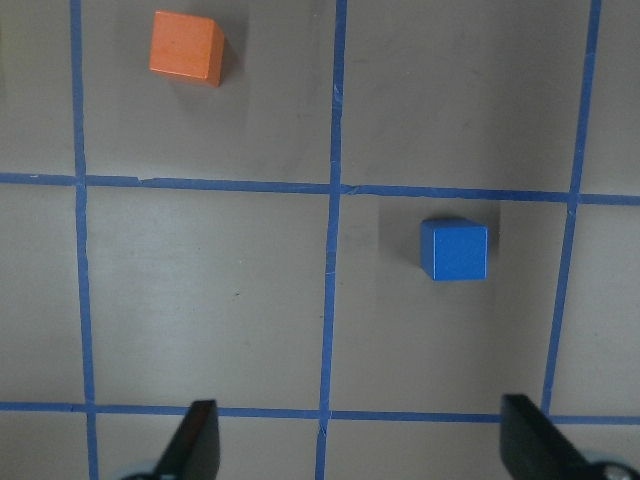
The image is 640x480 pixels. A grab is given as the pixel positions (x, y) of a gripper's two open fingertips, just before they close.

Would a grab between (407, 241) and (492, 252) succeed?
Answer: Yes

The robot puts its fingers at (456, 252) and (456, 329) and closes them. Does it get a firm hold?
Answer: No

